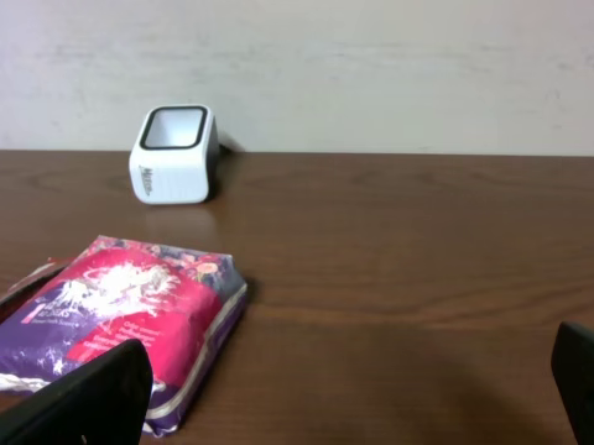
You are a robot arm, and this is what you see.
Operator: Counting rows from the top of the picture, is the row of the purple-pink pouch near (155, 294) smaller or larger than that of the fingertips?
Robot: smaller
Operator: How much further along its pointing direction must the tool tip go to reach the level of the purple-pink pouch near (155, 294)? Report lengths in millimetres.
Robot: 145 millimetres
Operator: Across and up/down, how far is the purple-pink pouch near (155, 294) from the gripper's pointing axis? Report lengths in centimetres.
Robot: left by 12.2 centimetres, down by 8.1 centimetres
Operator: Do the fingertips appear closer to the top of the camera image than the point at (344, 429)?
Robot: yes
